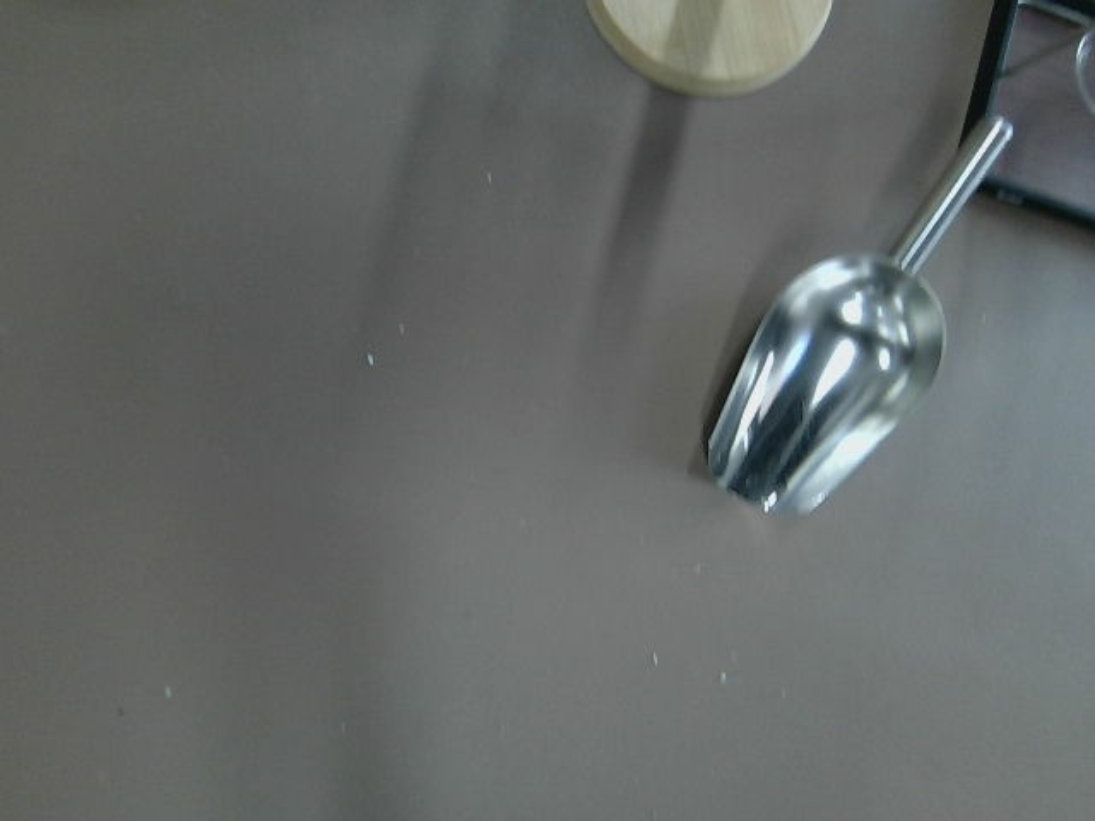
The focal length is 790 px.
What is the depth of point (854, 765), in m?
0.456
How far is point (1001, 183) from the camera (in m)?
0.470
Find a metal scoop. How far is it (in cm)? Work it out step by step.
Pixel: (842, 358)
Edges: (818, 263), (937, 369)
Apparent size = √((937 - 818)² + (369 - 263)²) = 159 px
True size ≈ 8.8 cm
Distance from the camera = focal length × true size / apparent size = 790 × 8.8 / 159 = 43.7 cm
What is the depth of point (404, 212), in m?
0.424
